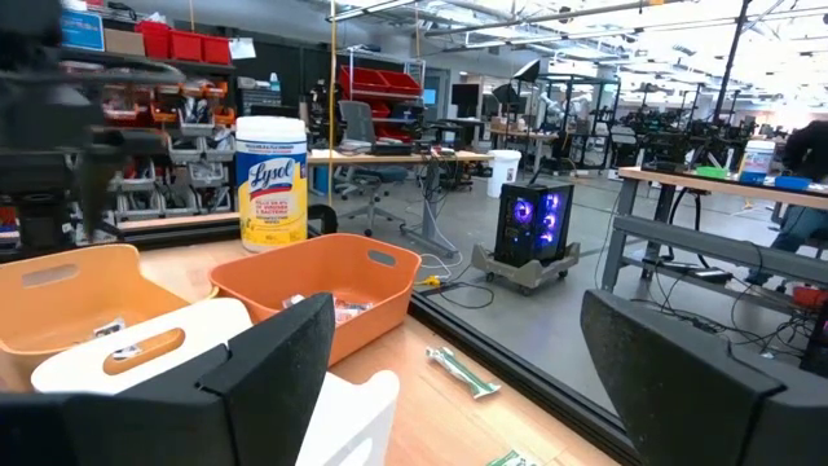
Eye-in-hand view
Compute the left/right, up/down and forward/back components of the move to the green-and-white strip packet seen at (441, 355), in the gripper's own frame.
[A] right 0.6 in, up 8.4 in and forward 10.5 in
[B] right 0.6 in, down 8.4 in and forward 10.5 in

B

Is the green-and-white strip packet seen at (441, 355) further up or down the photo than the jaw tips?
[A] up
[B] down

B

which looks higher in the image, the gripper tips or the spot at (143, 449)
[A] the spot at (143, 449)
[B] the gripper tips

B

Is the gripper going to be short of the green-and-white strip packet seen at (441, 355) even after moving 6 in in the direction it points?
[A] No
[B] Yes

B

